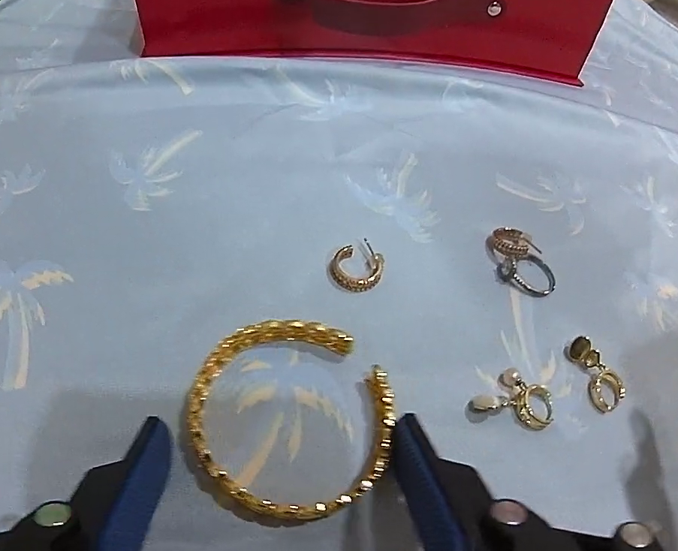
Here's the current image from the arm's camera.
[INFO] the red box at pixel (365,6) camera range: 21.5 centimetres
[INFO] shallower of the point at (531,159) and the point at (264,417): The point at (264,417)
[INFO] less depth (the point at (22,177) vs the point at (456,441)): The point at (456,441)
[INFO] measured distance the red box at pixel (365,6) to the point at (456,441): 21.0 centimetres
